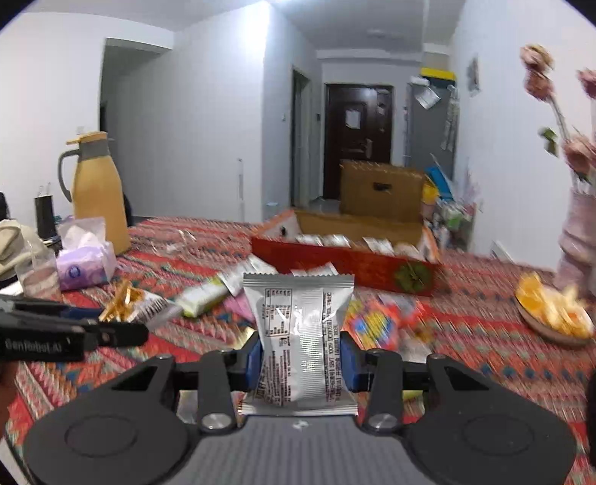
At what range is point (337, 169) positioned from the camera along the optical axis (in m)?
4.699

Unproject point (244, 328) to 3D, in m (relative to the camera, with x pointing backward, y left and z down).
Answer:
(-0.349, 0.070, 0.110)

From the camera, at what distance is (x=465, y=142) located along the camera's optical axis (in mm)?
2104

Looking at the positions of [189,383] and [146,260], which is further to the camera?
[146,260]

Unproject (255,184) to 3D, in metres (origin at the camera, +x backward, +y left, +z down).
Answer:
(-2.923, 0.448, -0.610)

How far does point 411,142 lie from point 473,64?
3.862 ft

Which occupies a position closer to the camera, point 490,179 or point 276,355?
point 276,355

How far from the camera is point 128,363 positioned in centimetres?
26.9

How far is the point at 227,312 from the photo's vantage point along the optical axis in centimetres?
38.5

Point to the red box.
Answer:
(346, 263)

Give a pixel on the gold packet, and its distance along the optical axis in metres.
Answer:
(126,301), 0.197 metres

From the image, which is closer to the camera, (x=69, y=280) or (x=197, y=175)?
(x=69, y=280)

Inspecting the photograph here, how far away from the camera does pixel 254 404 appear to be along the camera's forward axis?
4.28 inches

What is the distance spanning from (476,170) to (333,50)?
3.368 meters

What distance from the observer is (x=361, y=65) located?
3.928 metres

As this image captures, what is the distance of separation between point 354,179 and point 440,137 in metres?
1.962

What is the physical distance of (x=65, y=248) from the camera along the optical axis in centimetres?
44.3

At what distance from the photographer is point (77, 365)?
24.8 cm

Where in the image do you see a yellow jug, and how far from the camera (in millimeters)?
(95, 187), 510 millimeters

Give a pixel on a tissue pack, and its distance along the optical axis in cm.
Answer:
(84, 259), 42.1 cm

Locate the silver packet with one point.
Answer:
[298, 332]

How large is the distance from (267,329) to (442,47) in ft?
13.024
